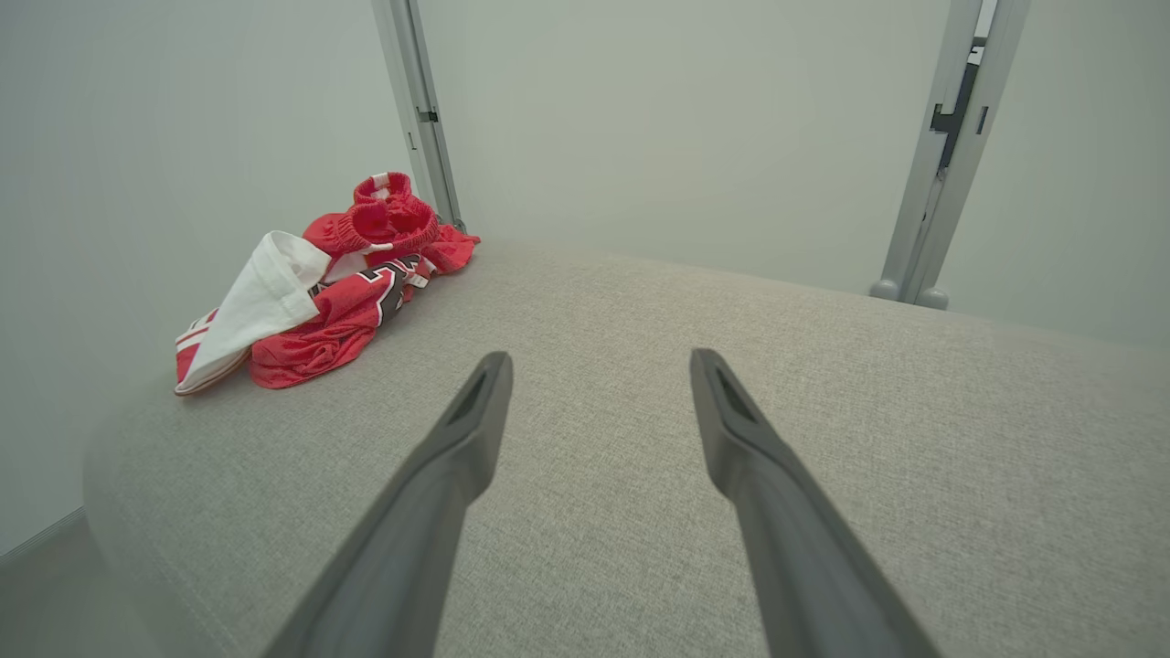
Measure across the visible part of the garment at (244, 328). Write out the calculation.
Real size ≈ 15.6 cm
Edge pixels: (190, 393), (314, 247)
Apparent size = √((314 - 190)² + (393 - 247)²) = 192 px
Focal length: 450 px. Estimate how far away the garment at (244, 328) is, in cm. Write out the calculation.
Distance from the camera = focal length × real size / apparent size = 450 × 15.6 / 192 = 36.6 cm
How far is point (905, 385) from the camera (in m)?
0.297
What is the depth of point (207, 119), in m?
0.670
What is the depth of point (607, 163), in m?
0.906
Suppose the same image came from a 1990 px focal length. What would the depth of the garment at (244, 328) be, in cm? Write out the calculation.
Distance from the camera = focal length × real size / apparent size = 1990 × 15.6 / 192 = 161.7 cm
